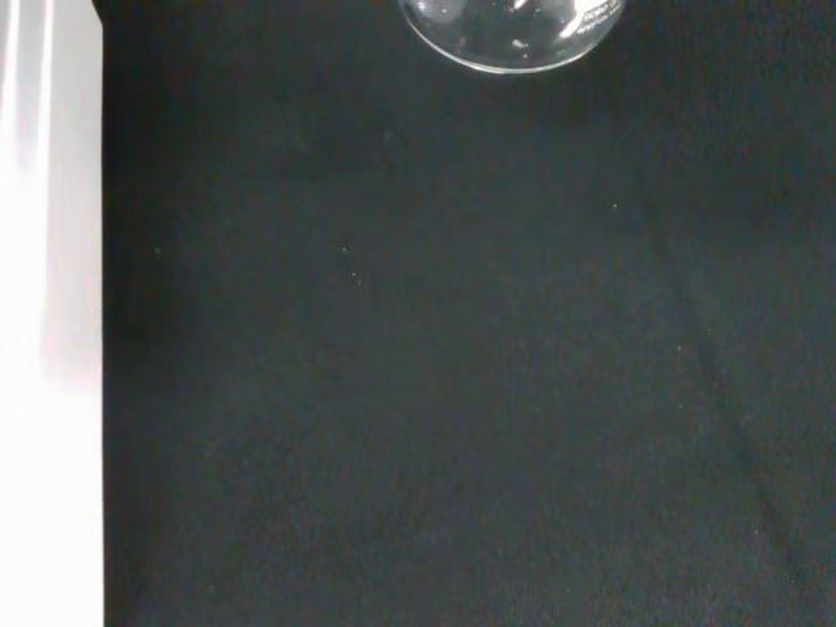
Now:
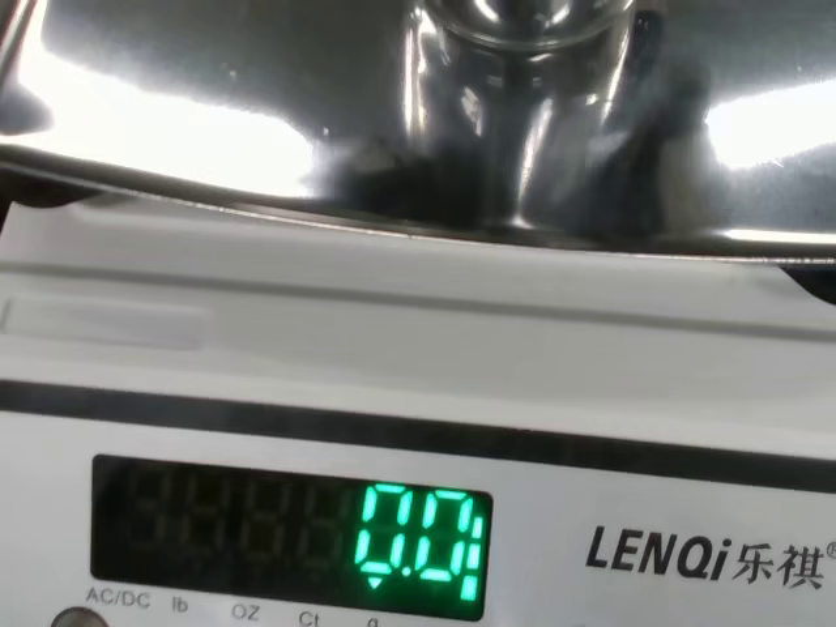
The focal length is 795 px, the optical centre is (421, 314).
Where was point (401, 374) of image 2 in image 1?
out of view
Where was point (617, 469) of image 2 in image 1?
out of view
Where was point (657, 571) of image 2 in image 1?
out of view
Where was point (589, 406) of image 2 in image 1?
out of view
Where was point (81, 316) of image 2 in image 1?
out of view
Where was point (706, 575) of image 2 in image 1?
out of view
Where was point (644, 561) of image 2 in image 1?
out of view
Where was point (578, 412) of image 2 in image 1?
out of view
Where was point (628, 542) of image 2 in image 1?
out of view
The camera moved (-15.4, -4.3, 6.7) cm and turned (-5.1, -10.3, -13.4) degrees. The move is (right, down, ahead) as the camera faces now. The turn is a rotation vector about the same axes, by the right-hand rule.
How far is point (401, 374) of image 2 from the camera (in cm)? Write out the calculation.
In image 1: out of view, so can't triangulate
Depth ≈ 15.4 cm
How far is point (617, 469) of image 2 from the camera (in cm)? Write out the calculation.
In image 1: out of view, so can't triangulate
Depth ≈ 15.0 cm
